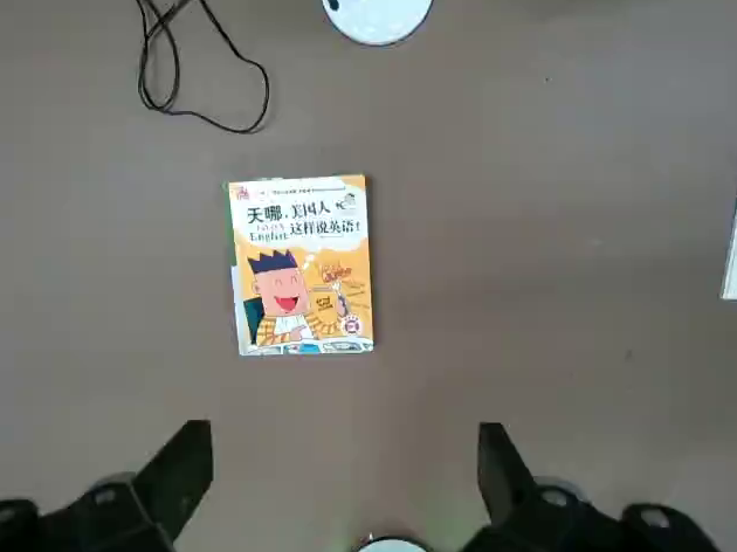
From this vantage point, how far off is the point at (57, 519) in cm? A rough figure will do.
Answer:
10
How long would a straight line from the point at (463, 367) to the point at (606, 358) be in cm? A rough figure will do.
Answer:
21
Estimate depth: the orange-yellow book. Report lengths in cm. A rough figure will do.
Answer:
60
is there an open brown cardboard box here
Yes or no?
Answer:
no
